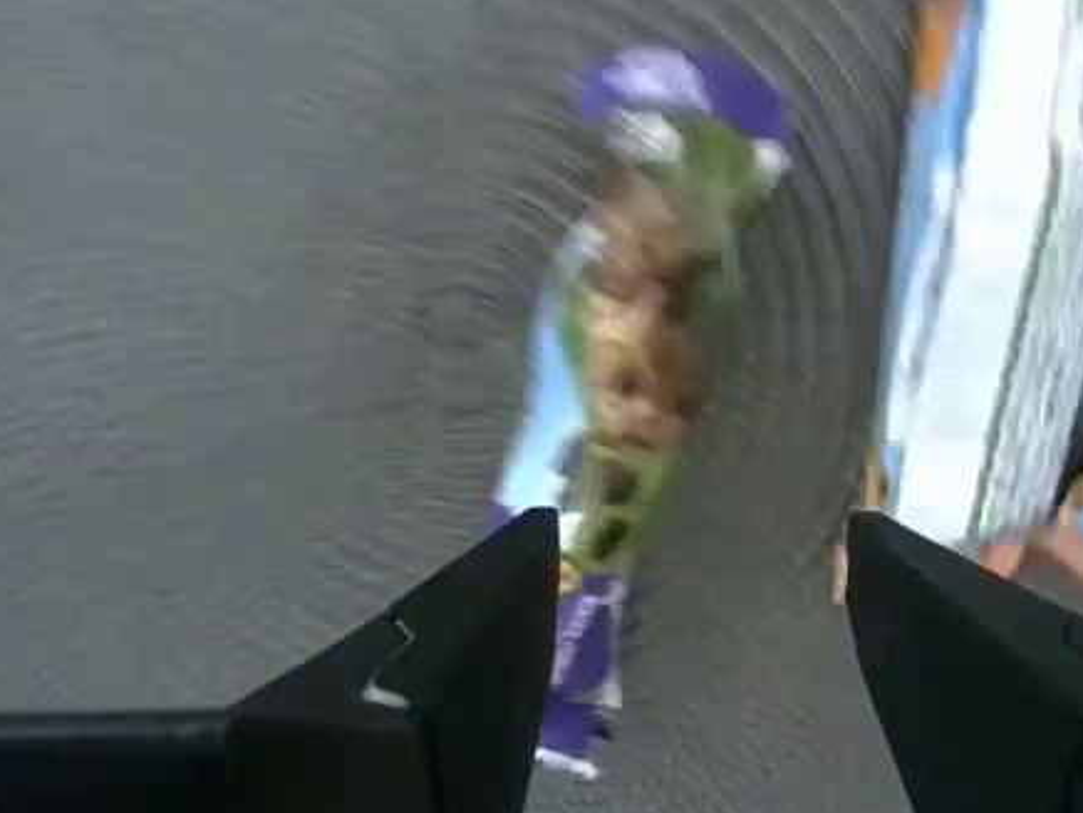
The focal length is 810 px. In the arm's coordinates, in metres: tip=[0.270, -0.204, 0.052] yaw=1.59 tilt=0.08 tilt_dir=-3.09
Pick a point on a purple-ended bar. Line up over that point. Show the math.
Purple-ended bar: at (628, 375)
Going straight down, the gripper lands at: (687, 456)
Offset right in the image ~ -0.011 m
Offset up in the image ~ 0.016 m
Image right, in the arm's axes = (cos(yaw), sin(yaw)) = (cos(1.59), sin(1.59)) = (-0.019, 1.000)
Image up, in the arm's axes = (-sin(yaw), cos(yaw)) = (-1.000, -0.019)
Move = offset right * image right + offset up * image up = -0.011 * (-0.019, 1.000) + 0.016 * (-1.000, -0.019) = (-0.016, -0.011) m
New position = tip + move = (0.270, -0.204) + (-0.016, -0.011) = (0.254, -0.215) m
Length of the move = sqrt((-0.016)**2 + (-0.011)**2) = 0.019 m
Lined up to begin with (within 0.02 m)? 0.019 < 0.02, so yes
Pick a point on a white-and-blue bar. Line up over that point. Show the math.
White-and-blue bar: at (1019, 246)
Going straight down, the gripper lands at: (687, 456)
Offset right in the image ~ 0.049 m
Offset up in the image ~ 0.038 m
Image right, in the arm's axes = (cos(yaw), sin(yaw)) = (cos(1.59), sin(1.59)) = (-0.019, 1.000)
Image up, in the arm's axes = (-sin(yaw), cos(yaw)) = (-1.000, -0.019)
Move = offset right * image right + offset up * image up = 0.049 * (-0.019, 1.000) + 0.038 * (-1.000, -0.019) = (-0.039, 0.048) m
New position = tip + move = (0.270, -0.204) + (-0.039, 0.048) = (0.231, -0.156) m
Length of the move = sqrt((-0.039)**2 + 0.048**2) = 0.062 m
Lined up to begin with (within 0.02 m)? 0.062 >= 0.02, so no
